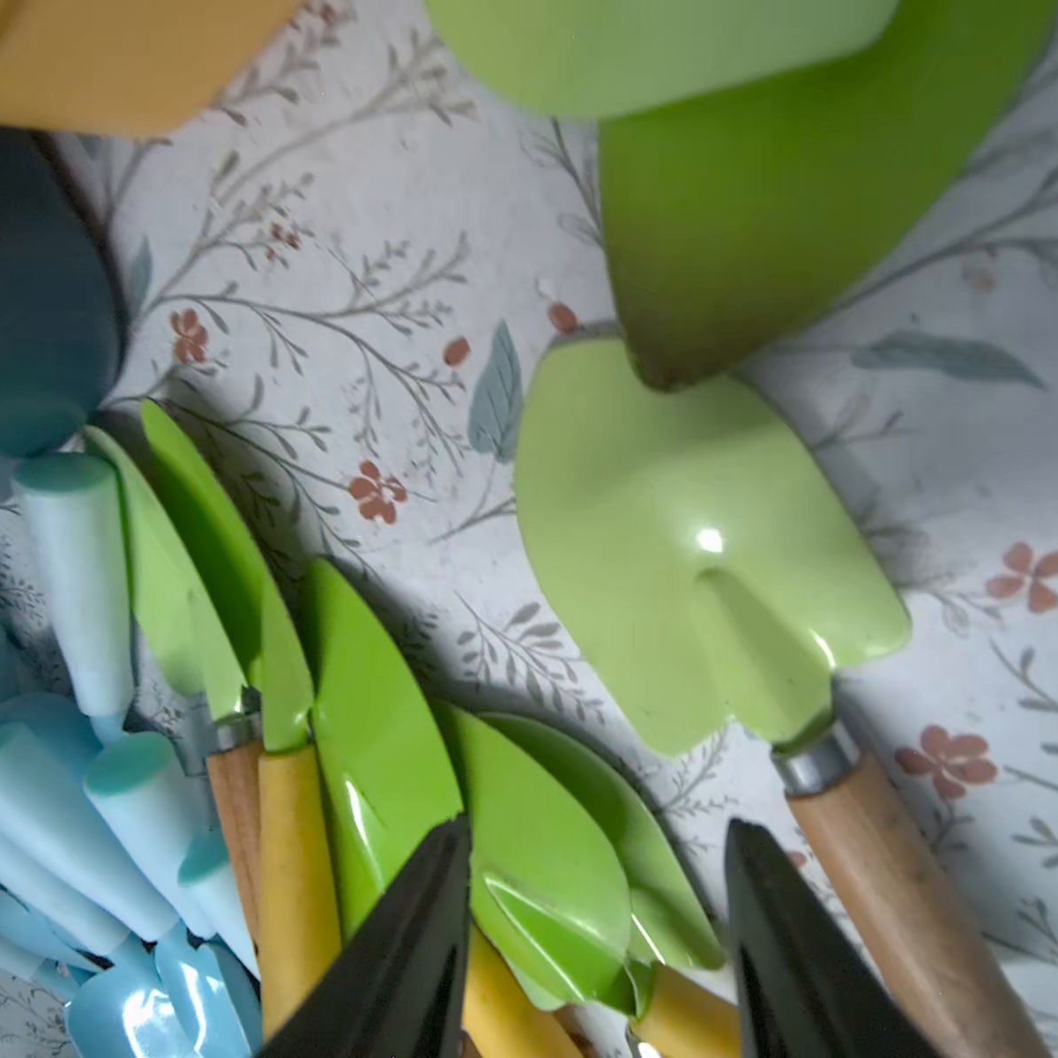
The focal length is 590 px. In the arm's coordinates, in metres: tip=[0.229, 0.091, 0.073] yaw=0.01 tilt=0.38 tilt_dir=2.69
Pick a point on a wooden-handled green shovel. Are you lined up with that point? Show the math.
Wooden-handled green shovel: pixel (698, 567)
Where the gripper would land: (689, 665)
Offset right in the image ≈ 0.000 m
Offset up in the image ≈ 0.024 m
Image right, in the arm's axes = (cos(yaw), sin(yaw)) = (cos(0.01), sin(0.01)) = (1.000, 0.010)
Image up, in the arm's axes = (-sin(yaw), cos(yaw)) = (-0.010, 1.000)
Move = offset right * image right + offset up * image up = 0.000 * (1.000, 0.010) + 0.024 * (-0.010, 1.000) = (0.000, 0.024) m
Target = tip + move = (0.229, 0.091) + (0.000, 0.024) = (0.229, 0.115) m
Length of the move = sqrt(0.000^2 + 0.024^2) = 0.024 m
Lined up (within 0.02 m)? 0.024 >= 0.02, so no
